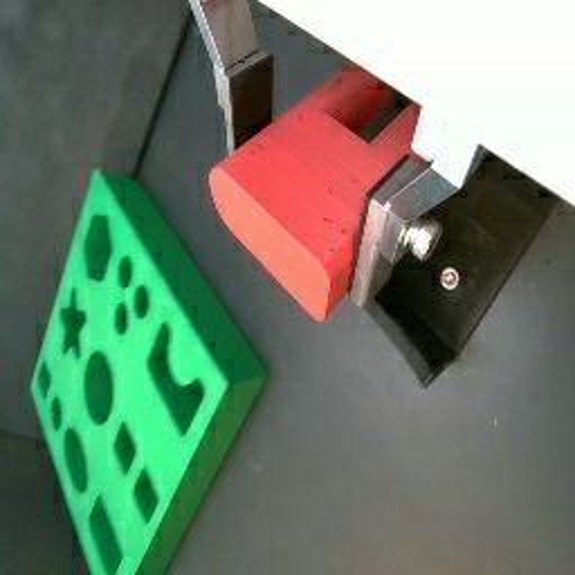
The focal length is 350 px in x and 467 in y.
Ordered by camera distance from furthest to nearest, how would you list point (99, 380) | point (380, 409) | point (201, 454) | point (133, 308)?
point (99, 380)
point (133, 308)
point (201, 454)
point (380, 409)

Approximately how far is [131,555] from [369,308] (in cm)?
26.8

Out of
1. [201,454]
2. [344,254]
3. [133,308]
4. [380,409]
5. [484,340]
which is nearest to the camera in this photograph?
[344,254]

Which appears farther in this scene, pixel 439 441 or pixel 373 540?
pixel 373 540

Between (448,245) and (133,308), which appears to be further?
(133,308)

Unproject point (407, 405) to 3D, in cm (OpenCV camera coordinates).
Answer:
(8.1, 5.5, 22.3)

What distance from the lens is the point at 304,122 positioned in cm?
15.5

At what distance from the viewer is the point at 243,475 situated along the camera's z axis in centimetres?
29.7

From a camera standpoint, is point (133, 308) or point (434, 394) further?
point (133, 308)

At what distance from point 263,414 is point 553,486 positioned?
18.8 cm

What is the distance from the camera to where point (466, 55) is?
0.209 feet

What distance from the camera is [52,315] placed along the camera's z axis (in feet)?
1.274

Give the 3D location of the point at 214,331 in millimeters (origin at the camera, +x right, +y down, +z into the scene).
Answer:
(-52, 25, 278)

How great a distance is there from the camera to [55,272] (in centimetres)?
40.8

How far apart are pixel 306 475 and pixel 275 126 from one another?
0.193m

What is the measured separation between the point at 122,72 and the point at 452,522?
1.301 feet

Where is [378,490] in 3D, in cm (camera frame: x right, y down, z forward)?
(6.5, 10.0, 23.3)

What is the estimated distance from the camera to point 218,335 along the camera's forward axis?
0.277 m

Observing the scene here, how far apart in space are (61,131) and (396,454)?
0.385 meters

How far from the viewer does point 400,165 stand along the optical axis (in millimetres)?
112

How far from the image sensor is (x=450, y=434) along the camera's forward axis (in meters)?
0.209

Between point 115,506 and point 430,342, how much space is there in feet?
0.954

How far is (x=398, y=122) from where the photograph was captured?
15.8 cm
